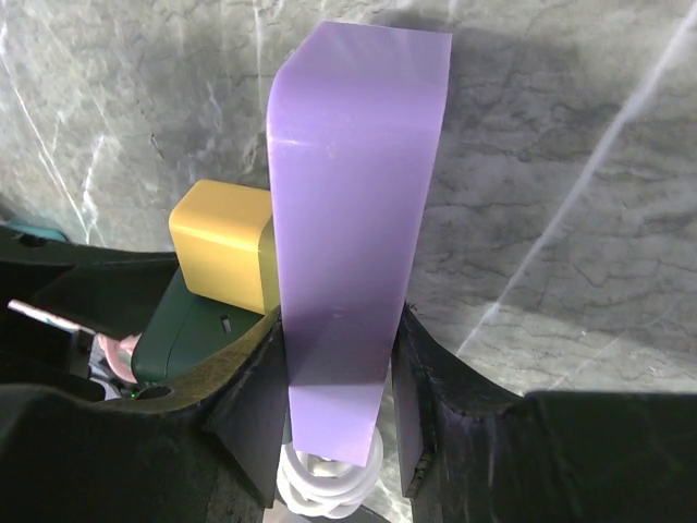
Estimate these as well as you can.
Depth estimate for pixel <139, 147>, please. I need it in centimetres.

21.3 centimetres.

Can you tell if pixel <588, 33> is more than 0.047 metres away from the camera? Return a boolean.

True

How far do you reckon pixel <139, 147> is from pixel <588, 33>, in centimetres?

20.0 centimetres.

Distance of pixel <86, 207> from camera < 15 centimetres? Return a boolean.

False

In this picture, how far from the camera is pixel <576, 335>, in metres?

0.136 metres.

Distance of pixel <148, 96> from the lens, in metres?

0.184 metres.

